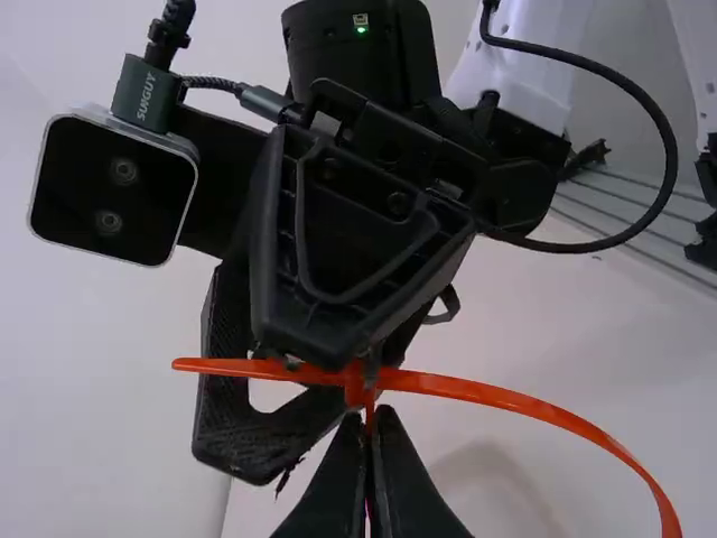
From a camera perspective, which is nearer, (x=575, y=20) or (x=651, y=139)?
(x=575, y=20)

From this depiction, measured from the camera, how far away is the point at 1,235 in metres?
0.536

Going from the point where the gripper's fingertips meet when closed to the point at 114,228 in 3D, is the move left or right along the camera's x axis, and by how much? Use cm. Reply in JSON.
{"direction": "left", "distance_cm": 8.5}

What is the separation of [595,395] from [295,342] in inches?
18.97

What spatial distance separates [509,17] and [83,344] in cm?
59.7

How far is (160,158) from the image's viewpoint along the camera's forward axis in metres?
0.140

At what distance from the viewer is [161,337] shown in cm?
71.0

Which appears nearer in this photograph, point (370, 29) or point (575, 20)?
point (370, 29)

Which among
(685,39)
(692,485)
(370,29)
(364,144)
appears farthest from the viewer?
(692,485)

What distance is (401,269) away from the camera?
3.80 inches

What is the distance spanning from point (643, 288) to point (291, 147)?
0.568 metres

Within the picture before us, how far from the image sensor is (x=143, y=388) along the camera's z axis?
613mm

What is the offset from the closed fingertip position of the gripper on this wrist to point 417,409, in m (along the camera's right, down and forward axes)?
(0.065, 0.147, 0.486)

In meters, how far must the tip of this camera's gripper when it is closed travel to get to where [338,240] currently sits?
0.053

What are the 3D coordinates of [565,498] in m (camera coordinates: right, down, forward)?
(0.178, 0.203, 0.391)

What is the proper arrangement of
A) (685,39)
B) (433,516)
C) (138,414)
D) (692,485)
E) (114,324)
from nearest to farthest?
(433,516) < (685,39) < (692,485) < (138,414) < (114,324)

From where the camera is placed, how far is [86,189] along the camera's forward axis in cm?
13.6

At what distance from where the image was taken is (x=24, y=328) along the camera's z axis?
495 mm

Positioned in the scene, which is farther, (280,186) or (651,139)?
(651,139)

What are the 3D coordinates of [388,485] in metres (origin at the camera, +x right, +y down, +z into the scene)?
(0.003, 0.031, 0.063)

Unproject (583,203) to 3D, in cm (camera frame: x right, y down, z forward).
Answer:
(36.1, -11.7, 73.0)

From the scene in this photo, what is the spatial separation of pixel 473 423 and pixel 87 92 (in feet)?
2.715

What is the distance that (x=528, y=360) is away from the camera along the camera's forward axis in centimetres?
55.2

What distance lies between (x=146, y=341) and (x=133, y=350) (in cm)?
3.5

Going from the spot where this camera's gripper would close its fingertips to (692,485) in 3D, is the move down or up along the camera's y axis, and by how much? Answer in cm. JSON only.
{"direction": "down", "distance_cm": 13.7}

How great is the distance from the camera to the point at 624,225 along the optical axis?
0.624 metres

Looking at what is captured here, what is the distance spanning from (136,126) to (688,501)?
44.8 centimetres
